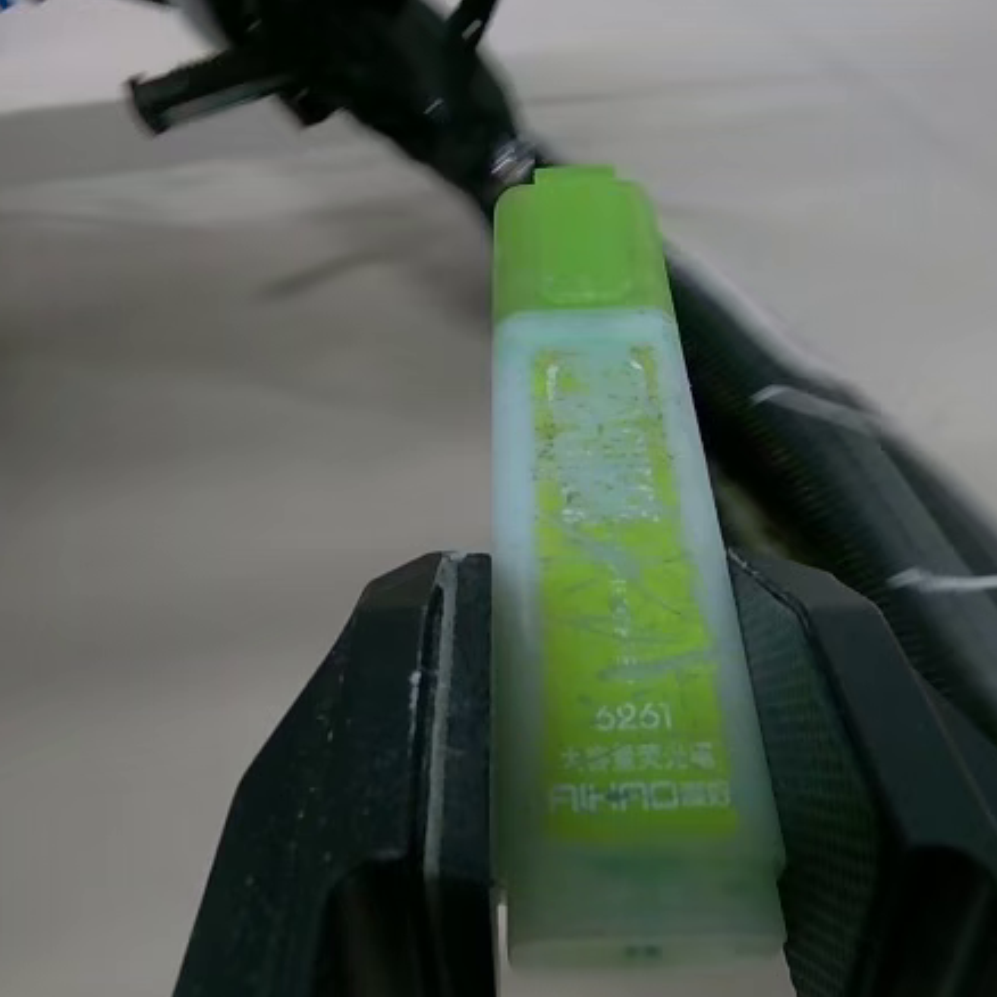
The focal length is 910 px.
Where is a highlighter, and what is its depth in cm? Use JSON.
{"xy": [606, 604], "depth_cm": 8.4}
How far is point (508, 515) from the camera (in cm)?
9.4
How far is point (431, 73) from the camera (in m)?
0.232
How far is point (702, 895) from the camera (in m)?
0.069
